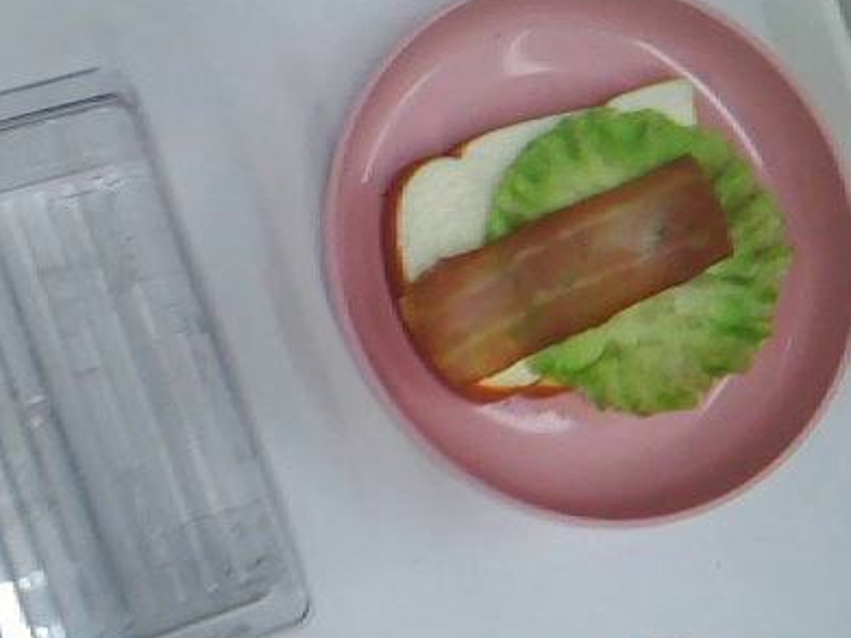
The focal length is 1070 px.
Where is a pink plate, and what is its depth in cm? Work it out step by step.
Position in the image: (538, 44)
Endpoints: (440, 12), (751, 479)
Span in the image = sqrt((751 - 440)**2 + (479 - 12)**2) = 561 px
Actual span ~ 20.8 cm
Distance from the camera = focal length * actual span / span in the image = 1070 * 20.8 / 561 = 39.7 cm
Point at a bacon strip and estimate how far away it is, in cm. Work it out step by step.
Position in the image: (495, 303)
Endpoints: (416, 341), (716, 201)
Span in the image = sqrt((716 - 416)**2 + (341 - 201)**2) = 331 px
Actual span ~ 12.3 cm
Distance from the camera = focal length * actual span / span in the image = 1070 * 12.3 / 331 = 39.8 cm
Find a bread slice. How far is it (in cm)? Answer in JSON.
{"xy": [442, 197], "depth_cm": 39.5}
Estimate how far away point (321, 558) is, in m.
0.404
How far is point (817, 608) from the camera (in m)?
0.436
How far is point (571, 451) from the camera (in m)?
0.415
